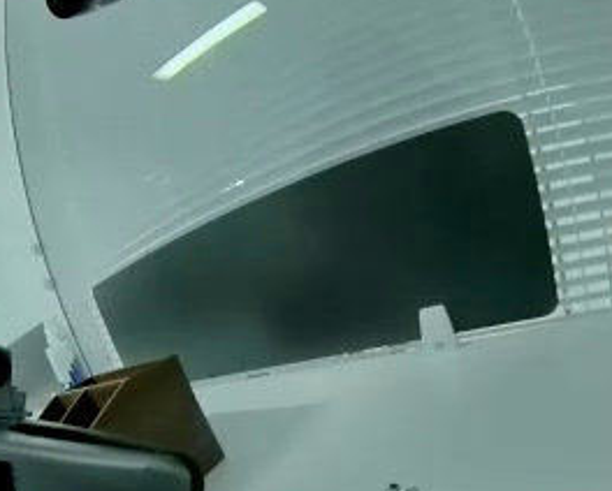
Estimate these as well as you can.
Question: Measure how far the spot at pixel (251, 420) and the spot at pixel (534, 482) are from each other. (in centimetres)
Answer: 31.7

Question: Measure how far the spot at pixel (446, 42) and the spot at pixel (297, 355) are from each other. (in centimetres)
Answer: 45.6

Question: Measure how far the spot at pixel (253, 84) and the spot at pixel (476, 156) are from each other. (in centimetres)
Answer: 32.3

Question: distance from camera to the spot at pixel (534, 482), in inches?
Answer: 5.6

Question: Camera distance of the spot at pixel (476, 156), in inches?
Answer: 14.2

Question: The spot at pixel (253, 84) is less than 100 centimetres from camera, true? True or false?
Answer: True.

